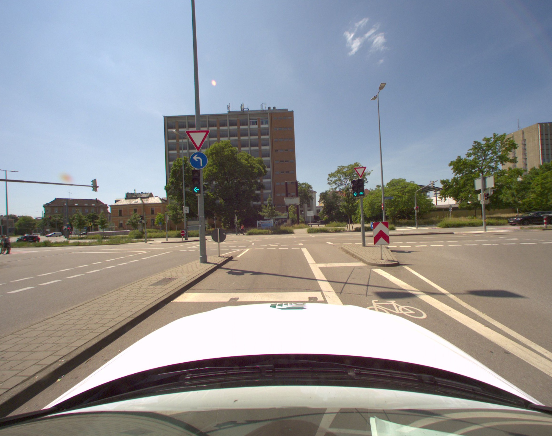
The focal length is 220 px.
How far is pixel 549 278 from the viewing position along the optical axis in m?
4.83

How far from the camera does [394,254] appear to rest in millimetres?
8590

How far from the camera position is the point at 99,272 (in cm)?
797

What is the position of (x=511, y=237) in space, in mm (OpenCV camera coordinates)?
(13332, 1062, 12029)

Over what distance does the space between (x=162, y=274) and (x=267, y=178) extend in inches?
2732

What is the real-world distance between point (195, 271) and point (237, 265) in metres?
1.67

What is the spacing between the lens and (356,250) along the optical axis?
9235 mm

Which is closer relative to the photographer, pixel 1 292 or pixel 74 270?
pixel 1 292

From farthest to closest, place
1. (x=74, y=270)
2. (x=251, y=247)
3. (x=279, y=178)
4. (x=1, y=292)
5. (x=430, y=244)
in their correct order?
(x=279, y=178) → (x=251, y=247) → (x=430, y=244) → (x=74, y=270) → (x=1, y=292)

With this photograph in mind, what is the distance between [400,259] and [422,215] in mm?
41548

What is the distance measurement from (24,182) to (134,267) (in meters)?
16.2

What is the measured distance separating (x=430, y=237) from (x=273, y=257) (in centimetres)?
1125

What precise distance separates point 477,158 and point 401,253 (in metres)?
41.9

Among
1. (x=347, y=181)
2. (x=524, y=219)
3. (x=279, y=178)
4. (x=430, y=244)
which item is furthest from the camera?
(x=279, y=178)

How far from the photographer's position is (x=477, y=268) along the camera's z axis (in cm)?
599

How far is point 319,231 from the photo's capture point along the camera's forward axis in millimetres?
33093

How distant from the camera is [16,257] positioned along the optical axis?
16.4 metres

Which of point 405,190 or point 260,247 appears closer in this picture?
point 260,247

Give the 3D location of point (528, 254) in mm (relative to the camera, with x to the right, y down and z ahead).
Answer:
(8790, 1243, 7356)

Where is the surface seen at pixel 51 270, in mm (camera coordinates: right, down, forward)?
(-8907, 2053, 9220)

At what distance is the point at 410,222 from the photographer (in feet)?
123

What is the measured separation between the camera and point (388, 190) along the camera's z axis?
118 ft

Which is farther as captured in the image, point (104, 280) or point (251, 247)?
point (251, 247)
